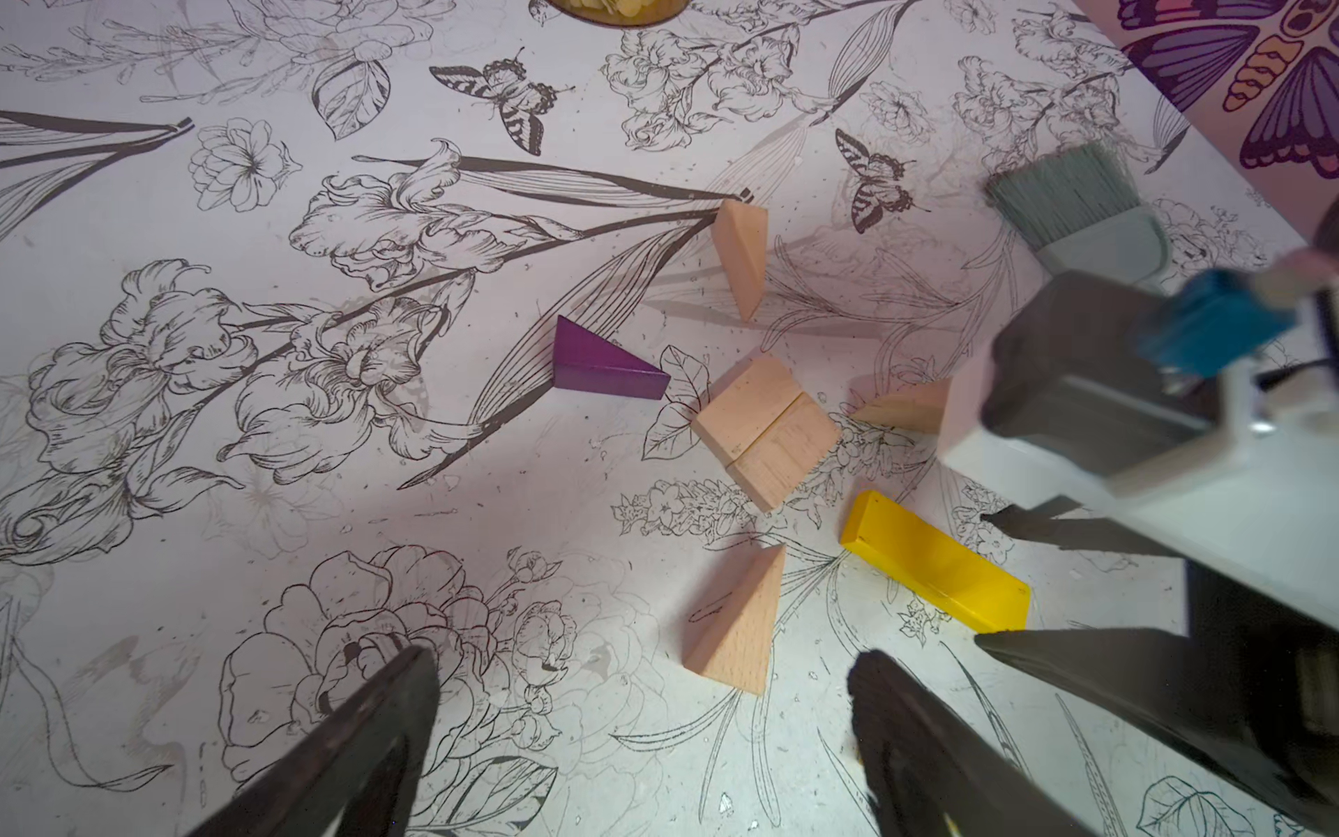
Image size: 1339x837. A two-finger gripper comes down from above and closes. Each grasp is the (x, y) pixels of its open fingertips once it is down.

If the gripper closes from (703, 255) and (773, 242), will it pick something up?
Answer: Yes

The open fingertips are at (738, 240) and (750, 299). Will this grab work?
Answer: No

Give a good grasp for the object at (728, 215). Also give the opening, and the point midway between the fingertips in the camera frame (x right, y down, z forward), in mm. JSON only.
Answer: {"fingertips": [[713, 274], [773, 264]], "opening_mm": 41, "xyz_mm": [60, -82, 290]}

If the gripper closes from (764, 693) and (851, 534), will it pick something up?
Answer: No

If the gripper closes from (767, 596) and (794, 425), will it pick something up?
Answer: No

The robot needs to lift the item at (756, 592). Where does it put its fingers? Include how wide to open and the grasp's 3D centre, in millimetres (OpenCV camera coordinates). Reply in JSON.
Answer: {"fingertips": [[707, 586], [780, 654]], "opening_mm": 43, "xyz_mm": [45, 92, 219]}

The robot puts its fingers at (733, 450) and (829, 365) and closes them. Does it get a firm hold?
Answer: No

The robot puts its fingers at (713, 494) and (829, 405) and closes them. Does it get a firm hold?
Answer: Yes

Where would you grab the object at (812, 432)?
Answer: [[711, 488], [810, 388]]

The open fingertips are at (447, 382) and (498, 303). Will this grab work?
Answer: No

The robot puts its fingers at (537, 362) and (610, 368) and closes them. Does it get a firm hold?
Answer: No

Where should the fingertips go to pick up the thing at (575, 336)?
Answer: [[531, 365], [684, 403]]

